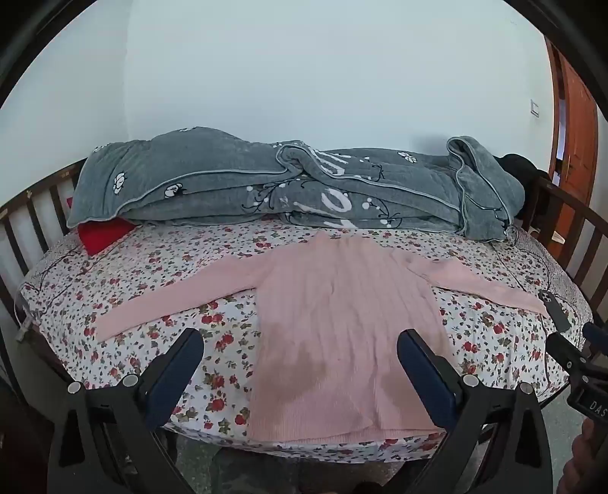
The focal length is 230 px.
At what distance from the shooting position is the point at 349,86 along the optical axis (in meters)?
0.747

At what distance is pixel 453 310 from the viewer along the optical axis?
1.275ft

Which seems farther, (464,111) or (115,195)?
(464,111)

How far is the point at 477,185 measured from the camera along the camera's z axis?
59.9 centimetres

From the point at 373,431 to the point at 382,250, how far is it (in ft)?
1.437

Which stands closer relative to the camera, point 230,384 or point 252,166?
point 230,384

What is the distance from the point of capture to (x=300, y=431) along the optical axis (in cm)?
25.9

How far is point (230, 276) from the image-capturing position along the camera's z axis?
0.497 m

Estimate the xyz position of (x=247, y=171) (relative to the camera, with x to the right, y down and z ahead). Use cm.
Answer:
(-16.0, -28.2, 66.2)

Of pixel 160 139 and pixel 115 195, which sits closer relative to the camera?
pixel 115 195

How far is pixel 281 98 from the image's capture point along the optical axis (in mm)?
794

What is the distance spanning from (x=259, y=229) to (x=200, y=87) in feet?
2.499

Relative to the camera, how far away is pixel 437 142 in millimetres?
828

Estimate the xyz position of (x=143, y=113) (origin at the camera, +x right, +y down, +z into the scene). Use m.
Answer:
(-0.798, -0.769, 0.796)

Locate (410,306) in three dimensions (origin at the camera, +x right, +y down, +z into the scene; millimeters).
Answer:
(211, 80, 407)

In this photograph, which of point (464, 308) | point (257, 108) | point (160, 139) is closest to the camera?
point (464, 308)

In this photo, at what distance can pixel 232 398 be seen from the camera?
0.299 m

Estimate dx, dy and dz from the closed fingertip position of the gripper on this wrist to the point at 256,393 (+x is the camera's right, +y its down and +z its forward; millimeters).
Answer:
(-62, 150, 164)

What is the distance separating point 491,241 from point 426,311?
0.571m

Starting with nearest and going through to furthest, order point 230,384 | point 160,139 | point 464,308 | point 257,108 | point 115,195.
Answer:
point 230,384
point 464,308
point 115,195
point 160,139
point 257,108

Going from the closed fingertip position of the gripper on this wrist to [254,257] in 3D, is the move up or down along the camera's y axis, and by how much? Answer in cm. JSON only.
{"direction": "up", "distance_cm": 5.3}

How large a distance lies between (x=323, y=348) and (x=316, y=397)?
81mm

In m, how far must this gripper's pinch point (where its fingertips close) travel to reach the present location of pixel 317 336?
0.250

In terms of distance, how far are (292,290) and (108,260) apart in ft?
2.004

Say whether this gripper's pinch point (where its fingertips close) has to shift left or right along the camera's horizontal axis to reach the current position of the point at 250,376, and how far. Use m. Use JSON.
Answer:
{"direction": "left", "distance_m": 0.075}

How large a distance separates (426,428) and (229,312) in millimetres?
389

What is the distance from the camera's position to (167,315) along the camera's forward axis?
39.5 centimetres
